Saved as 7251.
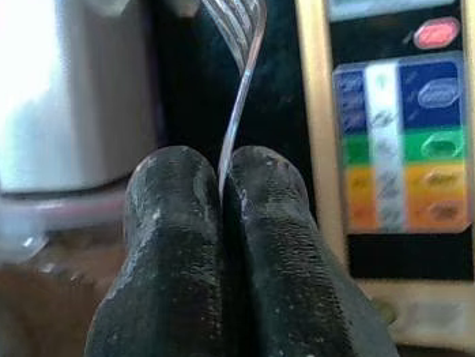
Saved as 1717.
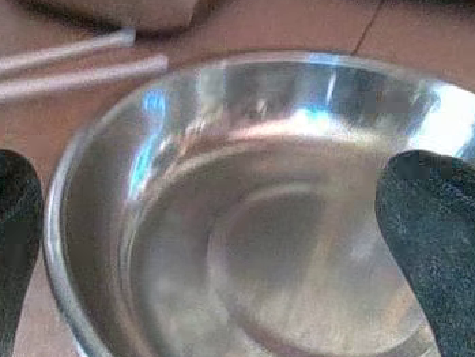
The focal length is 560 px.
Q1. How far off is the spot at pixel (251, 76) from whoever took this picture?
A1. around 8.2 in

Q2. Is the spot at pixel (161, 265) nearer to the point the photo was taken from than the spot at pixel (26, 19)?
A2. yes

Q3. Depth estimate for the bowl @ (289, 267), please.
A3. around 7.0 in

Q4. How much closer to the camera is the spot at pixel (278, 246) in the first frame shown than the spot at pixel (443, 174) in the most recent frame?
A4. 0.9 in

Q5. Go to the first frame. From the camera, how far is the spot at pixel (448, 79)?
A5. around 12.3 in

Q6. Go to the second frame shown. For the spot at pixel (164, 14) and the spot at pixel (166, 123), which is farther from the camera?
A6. the spot at pixel (164, 14)

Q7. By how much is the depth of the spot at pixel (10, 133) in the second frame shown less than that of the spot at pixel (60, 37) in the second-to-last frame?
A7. 3.2 in

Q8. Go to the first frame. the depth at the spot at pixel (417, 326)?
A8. around 13.8 in

